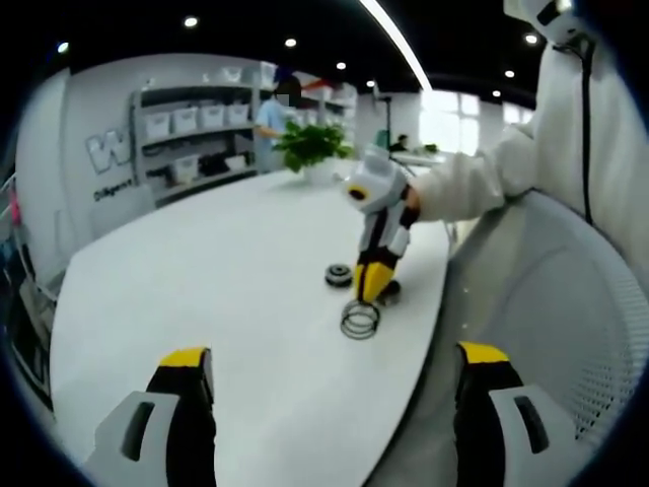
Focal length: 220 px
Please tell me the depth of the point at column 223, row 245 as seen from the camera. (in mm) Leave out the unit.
448
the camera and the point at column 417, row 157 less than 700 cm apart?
yes
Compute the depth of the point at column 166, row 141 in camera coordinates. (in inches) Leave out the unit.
59.2
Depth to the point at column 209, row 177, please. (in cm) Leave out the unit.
199.5
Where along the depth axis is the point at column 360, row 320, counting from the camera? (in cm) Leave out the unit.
25.7
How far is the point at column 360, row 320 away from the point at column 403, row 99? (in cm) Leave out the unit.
568.9
